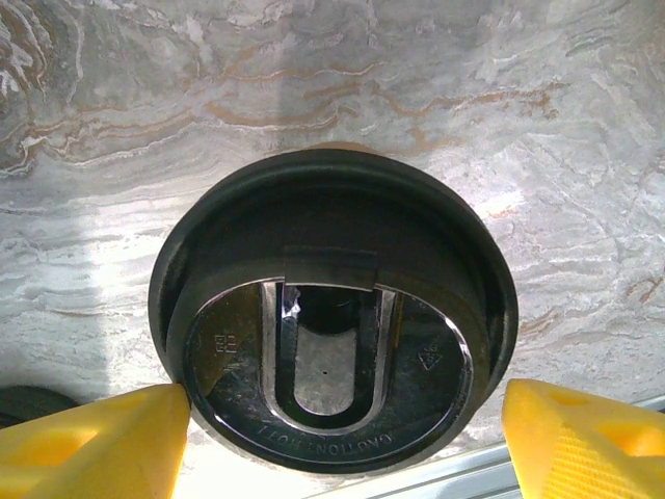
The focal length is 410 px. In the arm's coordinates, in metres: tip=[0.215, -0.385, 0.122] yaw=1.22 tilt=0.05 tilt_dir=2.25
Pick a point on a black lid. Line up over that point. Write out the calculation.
Black lid: at (333, 312)
Where the gripper would land: (343, 403)
Error right in the image ≈ -0.002 m
Error up in the image ≈ 0.027 m
Image right, in the arm's axes = (cos(yaw), sin(yaw)) = (cos(1.22), sin(1.22)) = (0.344, 0.939)
Image up, in the arm's axes = (-sin(yaw), cos(yaw)) = (-0.939, 0.344)
Move = error right * image right + error up * image up = -0.002 * (0.344, 0.939) + 0.027 * (-0.939, 0.344) = (-0.026, 0.007) m
New position = tip + move = (0.215, -0.385) + (-0.026, 0.007) = (0.189, -0.378) m
Length of the move = sqrt((-0.026)^2 + 0.007^2) = 0.027 m
Already lined up (within 0.02 m)? 0.027 >= 0.02, so no
